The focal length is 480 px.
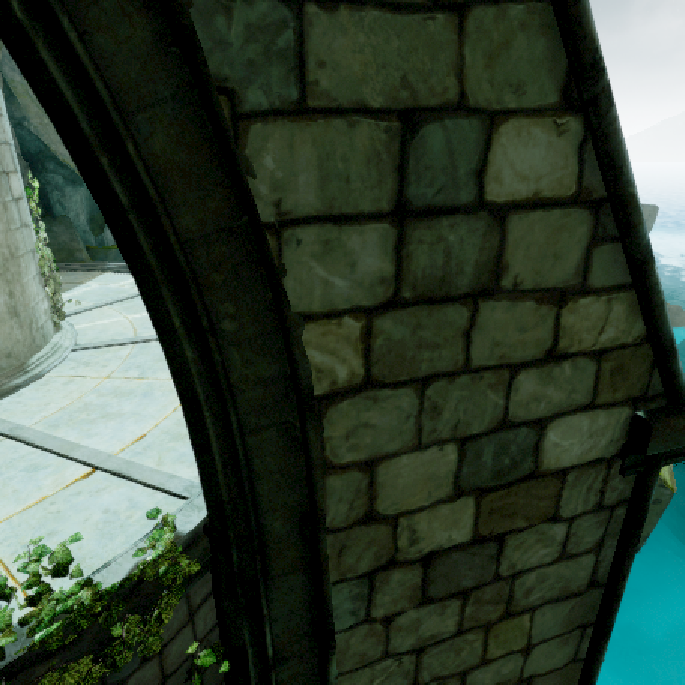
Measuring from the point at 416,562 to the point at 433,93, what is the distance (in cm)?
185

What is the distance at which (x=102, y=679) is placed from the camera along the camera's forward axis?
3311 mm

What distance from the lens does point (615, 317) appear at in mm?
2065

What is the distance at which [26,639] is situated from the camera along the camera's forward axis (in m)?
2.83

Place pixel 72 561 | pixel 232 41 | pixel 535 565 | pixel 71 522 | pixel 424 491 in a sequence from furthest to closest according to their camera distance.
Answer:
pixel 71 522 > pixel 72 561 > pixel 535 565 > pixel 424 491 > pixel 232 41

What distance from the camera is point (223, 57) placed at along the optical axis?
1234 millimetres

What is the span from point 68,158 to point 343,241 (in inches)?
615

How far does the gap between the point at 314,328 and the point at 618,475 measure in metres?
1.83

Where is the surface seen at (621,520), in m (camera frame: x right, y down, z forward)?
(1.45, 0.94, 2.61)

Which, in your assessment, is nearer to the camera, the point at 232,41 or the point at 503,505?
the point at 232,41

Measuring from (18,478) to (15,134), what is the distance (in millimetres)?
12117

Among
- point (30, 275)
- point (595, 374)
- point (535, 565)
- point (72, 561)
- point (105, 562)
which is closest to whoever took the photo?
point (595, 374)

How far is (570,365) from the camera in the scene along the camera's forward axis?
6.80ft

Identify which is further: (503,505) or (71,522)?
(71,522)

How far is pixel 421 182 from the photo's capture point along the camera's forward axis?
154 centimetres

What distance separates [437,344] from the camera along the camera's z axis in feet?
5.86

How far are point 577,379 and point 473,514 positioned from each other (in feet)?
2.43

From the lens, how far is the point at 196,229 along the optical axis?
4.60ft

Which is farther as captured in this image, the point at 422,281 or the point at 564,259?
the point at 564,259

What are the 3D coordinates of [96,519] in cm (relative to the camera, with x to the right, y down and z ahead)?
(-219, 157, 410)

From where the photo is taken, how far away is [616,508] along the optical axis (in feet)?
8.38

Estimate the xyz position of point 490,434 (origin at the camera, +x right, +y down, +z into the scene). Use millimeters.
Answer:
(611, 388, 2046)

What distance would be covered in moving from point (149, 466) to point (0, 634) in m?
1.99
